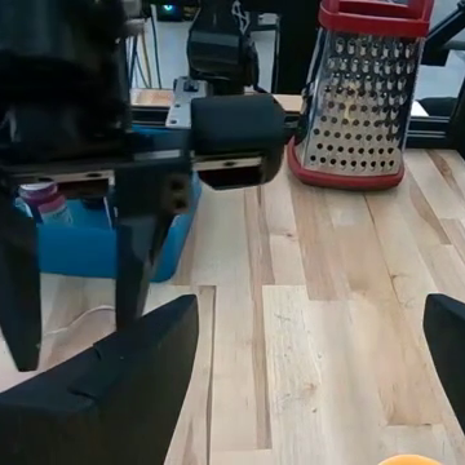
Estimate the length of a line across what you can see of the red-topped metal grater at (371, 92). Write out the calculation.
Physical size ≈ 12.2 cm
Edges: (307, 81), (412, 99)
Size in pixels = √((412 − 307)² + (99 − 81)²) = 107 px
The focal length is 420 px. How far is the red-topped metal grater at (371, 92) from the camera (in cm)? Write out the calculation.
Depth = focal length × physical size / size in pixels = 420 × 12.2 / 107 = 47.9 cm
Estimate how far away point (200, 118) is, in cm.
16.8
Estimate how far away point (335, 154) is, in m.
0.51
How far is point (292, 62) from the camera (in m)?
0.88
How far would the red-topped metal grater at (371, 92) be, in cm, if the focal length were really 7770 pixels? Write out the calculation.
Depth = focal length × physical size / size in pixels = 7770 × 12.2 / 107 = 885.9 cm
